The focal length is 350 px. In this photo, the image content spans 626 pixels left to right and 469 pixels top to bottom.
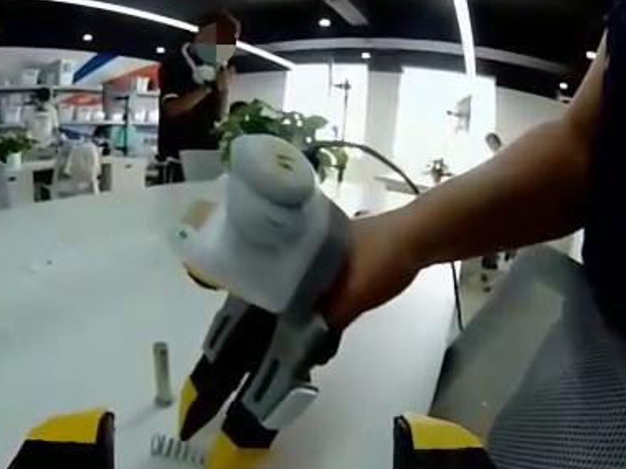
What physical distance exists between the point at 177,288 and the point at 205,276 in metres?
0.346

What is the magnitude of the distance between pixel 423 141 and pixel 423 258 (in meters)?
4.970

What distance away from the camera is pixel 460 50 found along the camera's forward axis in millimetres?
4139

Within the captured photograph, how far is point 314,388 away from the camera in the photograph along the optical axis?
0.183m

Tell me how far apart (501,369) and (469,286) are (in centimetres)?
301.6

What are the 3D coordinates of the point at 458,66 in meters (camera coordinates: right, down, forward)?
(2.261, -2.518, 4.533)

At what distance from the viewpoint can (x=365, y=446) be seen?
240 millimetres

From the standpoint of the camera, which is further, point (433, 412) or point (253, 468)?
point (433, 412)

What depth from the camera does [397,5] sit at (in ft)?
12.289

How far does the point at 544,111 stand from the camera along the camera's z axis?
13.634 feet

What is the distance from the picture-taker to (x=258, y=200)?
0.479 feet

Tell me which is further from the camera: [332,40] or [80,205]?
[332,40]

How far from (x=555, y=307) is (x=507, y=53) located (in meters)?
4.948

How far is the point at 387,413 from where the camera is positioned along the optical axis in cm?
28.2

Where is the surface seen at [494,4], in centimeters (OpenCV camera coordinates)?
(222.2, -267.5, 301.6)

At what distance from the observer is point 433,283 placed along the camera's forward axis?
24.79 inches

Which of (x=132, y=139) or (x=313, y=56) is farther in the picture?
(x=313, y=56)

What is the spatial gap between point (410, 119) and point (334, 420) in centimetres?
513.8

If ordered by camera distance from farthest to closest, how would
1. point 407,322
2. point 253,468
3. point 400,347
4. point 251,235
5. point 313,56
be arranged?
1. point 313,56
2. point 407,322
3. point 400,347
4. point 253,468
5. point 251,235

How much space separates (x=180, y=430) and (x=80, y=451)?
16.5cm

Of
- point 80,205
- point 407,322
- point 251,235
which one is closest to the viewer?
point 251,235

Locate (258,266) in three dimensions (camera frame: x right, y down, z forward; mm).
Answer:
(-24, 14, 154)

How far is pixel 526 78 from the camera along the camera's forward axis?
13.632 feet
